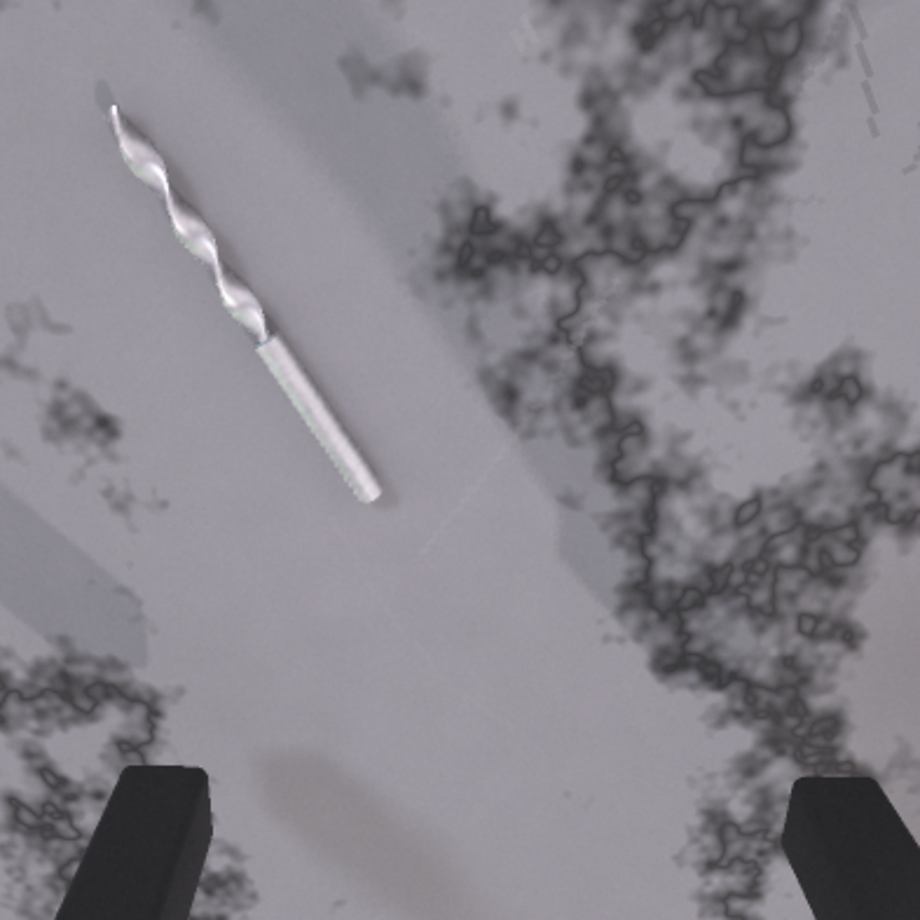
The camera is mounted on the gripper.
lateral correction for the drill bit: 3.0 cm left
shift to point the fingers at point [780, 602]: 3.8 cm right and 2.0 cm up
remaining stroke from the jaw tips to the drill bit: 1.3 cm
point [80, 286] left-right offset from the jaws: 5.0 cm left
